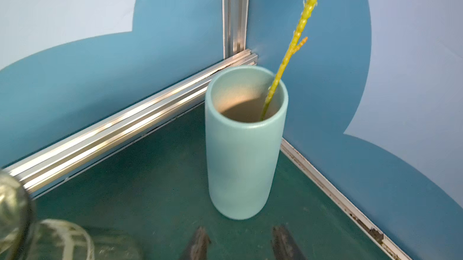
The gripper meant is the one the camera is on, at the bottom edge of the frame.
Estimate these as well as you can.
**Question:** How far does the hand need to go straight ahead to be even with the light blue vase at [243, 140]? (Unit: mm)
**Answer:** 91mm in the pointing direction.

